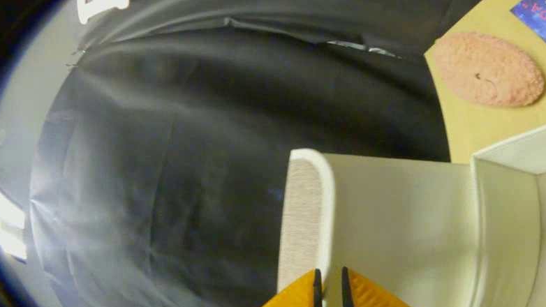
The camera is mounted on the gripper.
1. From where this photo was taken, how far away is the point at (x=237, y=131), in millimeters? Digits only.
477
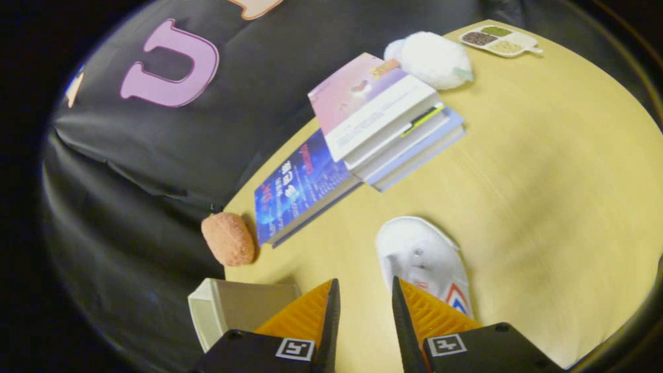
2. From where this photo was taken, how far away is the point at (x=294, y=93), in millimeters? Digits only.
563
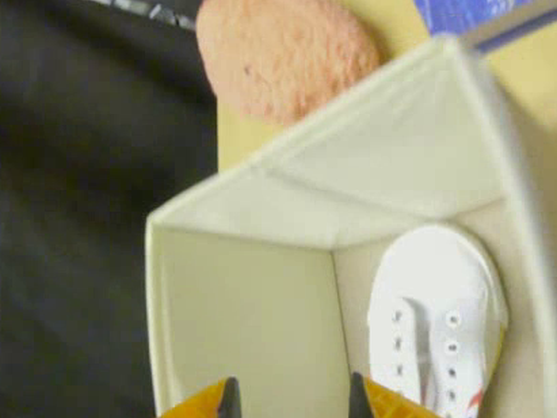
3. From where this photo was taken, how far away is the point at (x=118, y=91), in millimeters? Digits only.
572
